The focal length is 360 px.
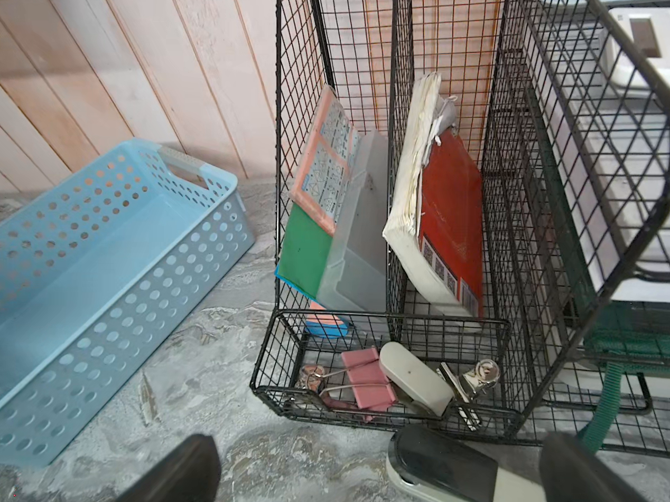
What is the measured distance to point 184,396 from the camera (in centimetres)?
36.0

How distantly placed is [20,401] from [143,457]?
3.88 inches

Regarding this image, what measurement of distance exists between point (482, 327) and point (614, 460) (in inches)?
5.19

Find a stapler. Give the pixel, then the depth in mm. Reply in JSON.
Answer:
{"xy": [449, 473], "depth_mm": 209}

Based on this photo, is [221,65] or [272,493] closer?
[272,493]

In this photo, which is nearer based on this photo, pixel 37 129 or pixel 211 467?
pixel 211 467

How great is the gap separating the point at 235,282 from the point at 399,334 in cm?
21.8

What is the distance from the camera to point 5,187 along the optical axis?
689 mm

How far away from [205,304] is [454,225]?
288 millimetres

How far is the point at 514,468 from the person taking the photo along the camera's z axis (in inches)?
9.92

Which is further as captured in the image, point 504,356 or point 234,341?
point 234,341

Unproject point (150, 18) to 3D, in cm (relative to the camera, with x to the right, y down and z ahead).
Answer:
(-20.6, -24.8, 43.9)

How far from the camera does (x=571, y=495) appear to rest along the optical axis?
0.260ft

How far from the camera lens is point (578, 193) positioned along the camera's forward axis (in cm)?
14.5

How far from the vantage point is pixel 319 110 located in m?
0.362

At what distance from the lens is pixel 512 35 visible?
0.945 ft

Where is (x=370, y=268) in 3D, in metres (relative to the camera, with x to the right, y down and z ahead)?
(0.032, 0.014, 0.308)

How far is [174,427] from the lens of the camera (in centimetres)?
34.2
